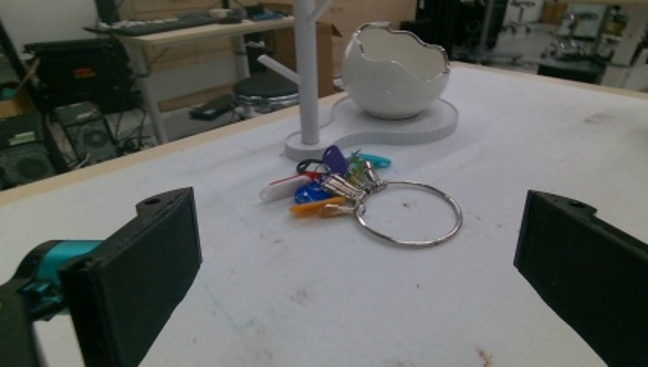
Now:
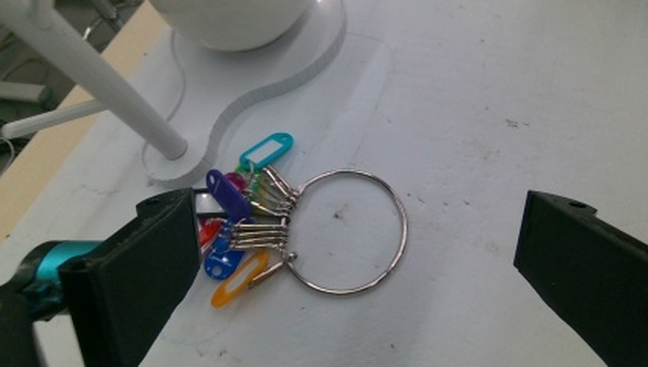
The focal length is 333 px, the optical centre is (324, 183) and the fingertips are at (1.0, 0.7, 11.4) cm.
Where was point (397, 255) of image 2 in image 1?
[444, 236]
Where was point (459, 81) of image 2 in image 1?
[534, 173]
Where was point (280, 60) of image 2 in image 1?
[401, 127]
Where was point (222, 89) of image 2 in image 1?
[356, 127]
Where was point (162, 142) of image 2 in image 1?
[308, 132]
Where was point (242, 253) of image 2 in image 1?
[325, 195]
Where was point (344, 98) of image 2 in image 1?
[438, 157]
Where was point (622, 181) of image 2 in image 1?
out of view
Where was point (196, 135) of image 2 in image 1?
[328, 138]
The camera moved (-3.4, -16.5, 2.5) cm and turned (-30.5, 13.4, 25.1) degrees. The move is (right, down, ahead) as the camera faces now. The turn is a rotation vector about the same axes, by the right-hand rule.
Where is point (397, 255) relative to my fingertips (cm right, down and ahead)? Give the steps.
Same point in image 1: (444, 236)
Lens distortion: small
Corrected for the turn = (444, 236) rotated by (30.5, -13.4, -25.1) degrees = (340, 16)
Parallax in y = 16 - 255 = -239 px
Pixels from centre = 16 - 183 = -167 px
Depth = (focal length * move down - pixels from centre * move ahead) / parallax = (333 * (-16.5) - (-167) * 2.5) / (-239) = (-5494.5 - (-417.5)) / (-239) = -5077 / (-239) = 21.2 cm
Right of the camera = (x - centre x) * depth / focal length = (397 - 324) * 21.2 / 333 = 4.6 cm
Down from the camera = (y - centre y) * depth / focal length = (255 - 183) * 21.2 / 333 = 4.6 cm
Offset = (right, down, depth) - fingertips = (4.6, 4.6, 21.2) - (1.0, 0.7, 11.4) = (3.6, 3.9, 9.8) cm
Between the fingers? no
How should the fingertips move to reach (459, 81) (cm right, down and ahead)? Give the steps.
Same point in image 1: (534, 173)
Lens distortion: small
Corrected for the turn = (534, 173) rotated by (30.5, -13.4, -25.1) degrees = (407, -99)
Parallax in y = -99 - 81 = -180 px
Pixels from centre = -99 - 183 = -282 px
Depth = (focal length * move down - pixels from centre * move ahead) / parallax = (333 * (-16.5) - (-282) * 2.5) / (-180) = (-5494.5 - (-705)) / (-180) = -4789.5 / (-180) = 26.6 cm
Right of the camera = (x - centre x) * depth / focal length = (459 - 324) * 26.6 / 333 = 10.8 cm
Down from the camera = (y - centre y) * depth / focal length = (81 - 183) * 26.6 / 333 = -8.1 cm
Offset = (right, down, depth) - fingertips = (10.8, -8.1, 26.6) - (1.0, 0.7, 11.4) = (9.8, -8.8, 15.2) cm
Between the fingers? no
